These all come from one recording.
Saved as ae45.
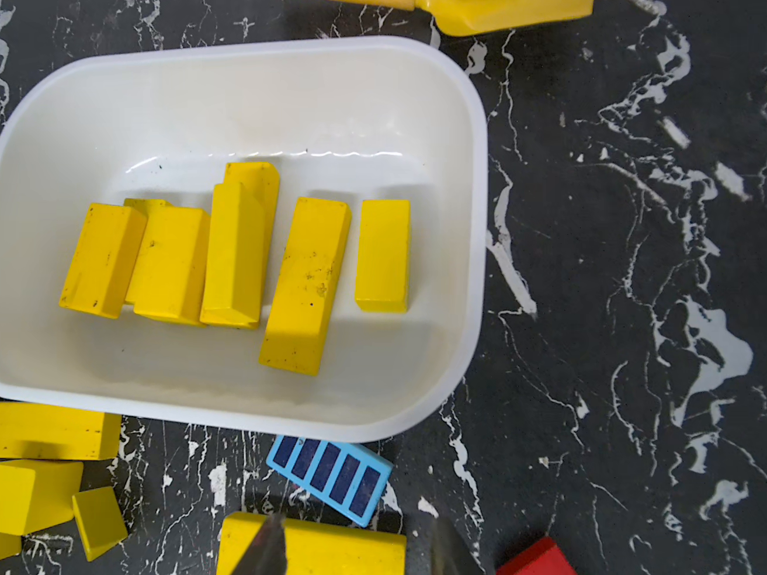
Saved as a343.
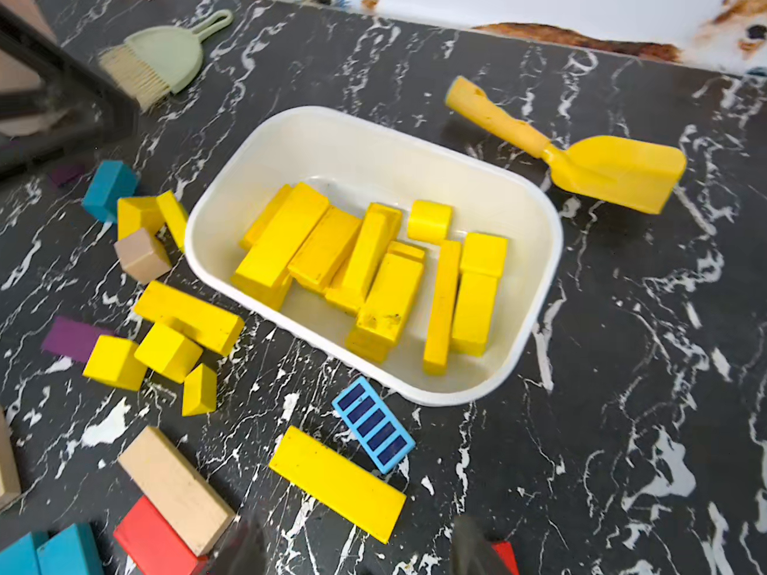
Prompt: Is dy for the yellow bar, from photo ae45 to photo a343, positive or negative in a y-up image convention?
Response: Negative

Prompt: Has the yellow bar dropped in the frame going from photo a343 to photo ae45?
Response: No

